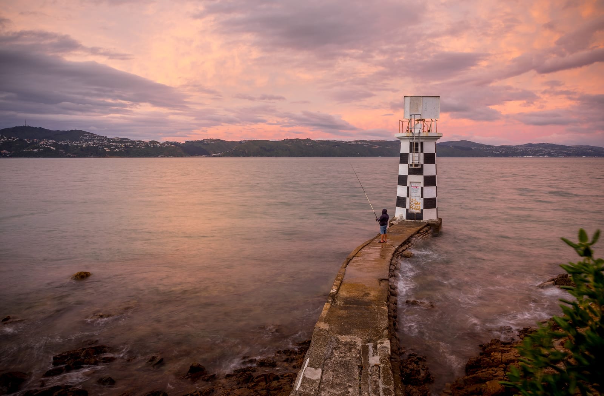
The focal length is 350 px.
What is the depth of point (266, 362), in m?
7.33
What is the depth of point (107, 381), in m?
6.78
